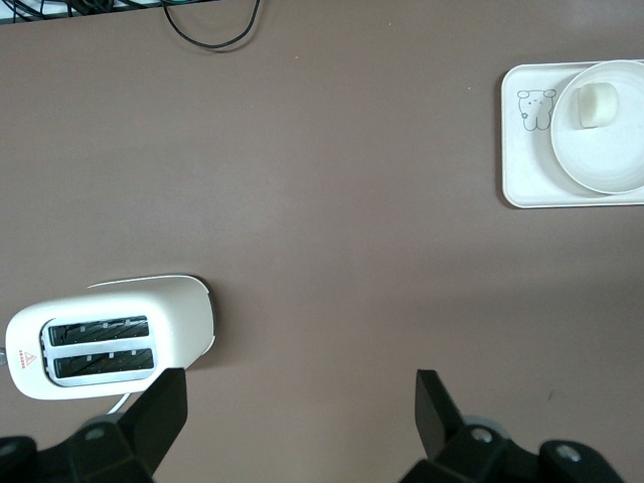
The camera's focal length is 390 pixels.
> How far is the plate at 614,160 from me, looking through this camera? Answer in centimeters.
Roughly 59.7 centimeters from the viewpoint.
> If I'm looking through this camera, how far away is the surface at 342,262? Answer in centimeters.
That's 62.9 centimeters.
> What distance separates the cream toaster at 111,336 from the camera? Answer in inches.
That's 20.6 inches.
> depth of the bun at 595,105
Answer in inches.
Looks like 22.7 inches.
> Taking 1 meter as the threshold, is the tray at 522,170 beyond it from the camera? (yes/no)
no
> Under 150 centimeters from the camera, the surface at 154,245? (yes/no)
yes
